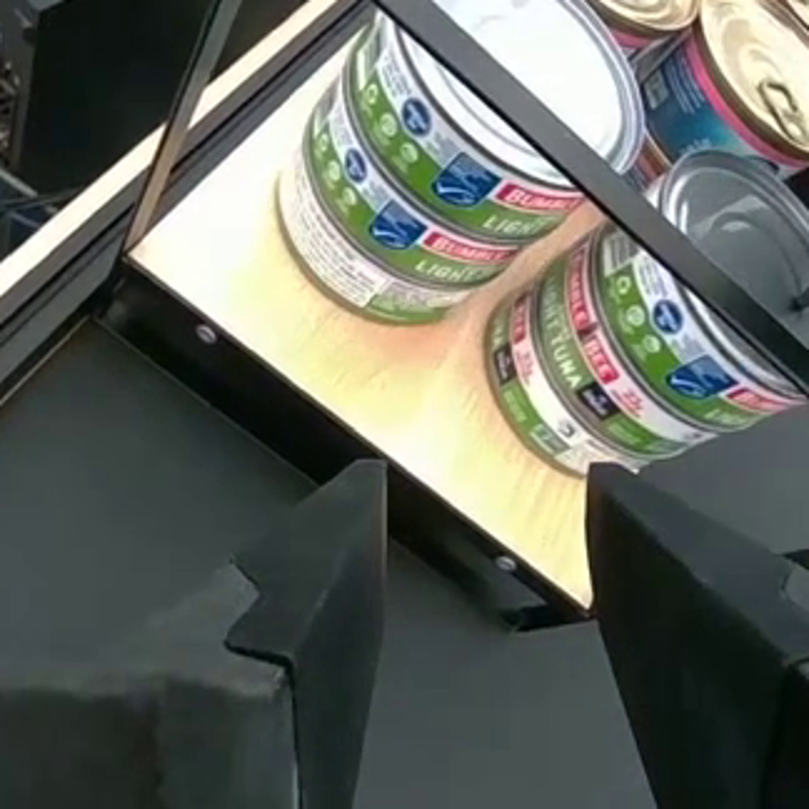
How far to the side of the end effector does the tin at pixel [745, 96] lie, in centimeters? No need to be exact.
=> right by 11 centimeters
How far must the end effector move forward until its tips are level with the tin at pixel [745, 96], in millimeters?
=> around 228 millimeters
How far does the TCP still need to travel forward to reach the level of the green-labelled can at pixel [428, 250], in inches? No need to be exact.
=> around 6 inches
